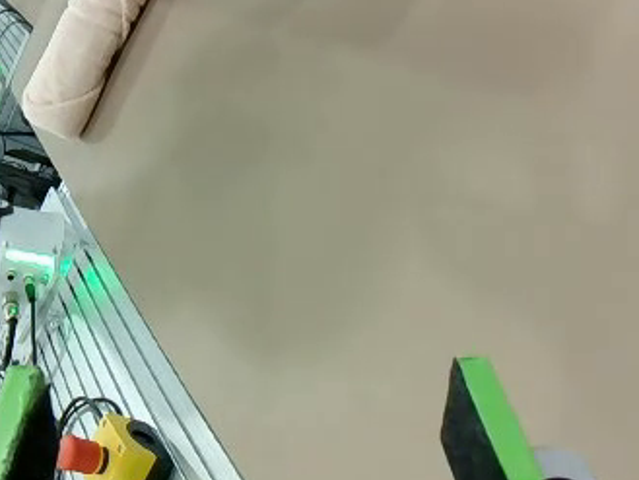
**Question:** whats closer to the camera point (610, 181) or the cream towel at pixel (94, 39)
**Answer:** Point (610, 181) is closer.

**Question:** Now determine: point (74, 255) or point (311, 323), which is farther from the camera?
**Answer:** The more distant is point (74, 255).

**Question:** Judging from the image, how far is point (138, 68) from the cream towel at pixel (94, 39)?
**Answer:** Somewhere around 68 mm.

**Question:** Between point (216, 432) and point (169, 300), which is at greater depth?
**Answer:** Probably point (169, 300).

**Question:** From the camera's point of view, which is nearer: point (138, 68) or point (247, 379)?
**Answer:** Point (247, 379), I think.

